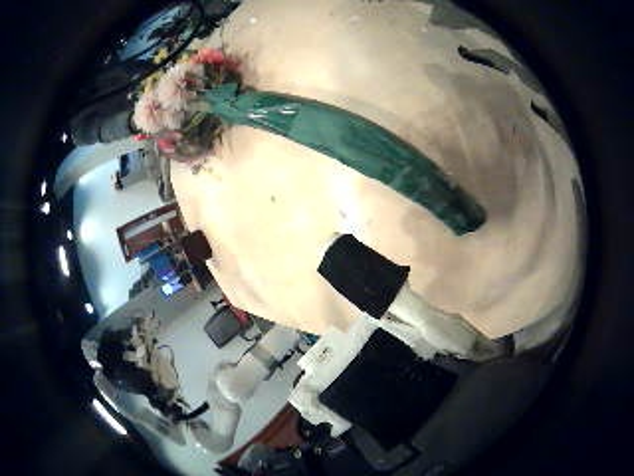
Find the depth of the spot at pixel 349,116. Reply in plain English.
4 inches from the camera.
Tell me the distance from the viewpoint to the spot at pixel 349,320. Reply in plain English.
That's 8 inches.
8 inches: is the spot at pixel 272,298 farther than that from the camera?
Yep
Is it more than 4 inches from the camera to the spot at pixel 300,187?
Yep
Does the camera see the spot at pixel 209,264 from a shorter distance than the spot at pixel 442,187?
Nope
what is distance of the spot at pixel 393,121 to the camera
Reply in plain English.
It's about 4 inches away.
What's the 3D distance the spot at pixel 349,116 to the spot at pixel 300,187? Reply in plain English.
~4 inches
